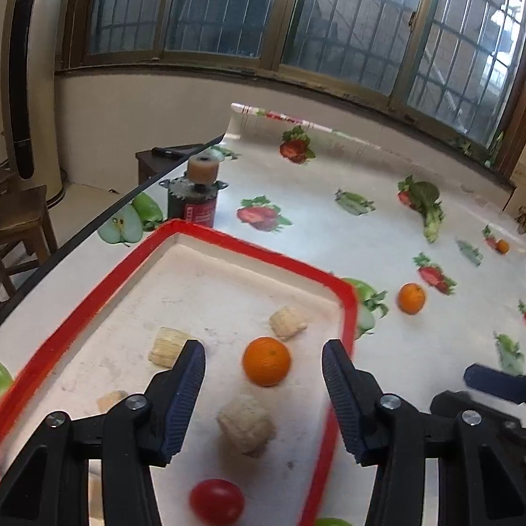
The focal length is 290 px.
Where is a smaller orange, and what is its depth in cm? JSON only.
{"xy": [265, 361], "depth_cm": 19.4}
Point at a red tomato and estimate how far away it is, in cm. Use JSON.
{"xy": [216, 500], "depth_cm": 11.9}
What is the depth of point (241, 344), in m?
0.232
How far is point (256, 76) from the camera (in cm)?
111.3
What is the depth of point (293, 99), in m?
1.159
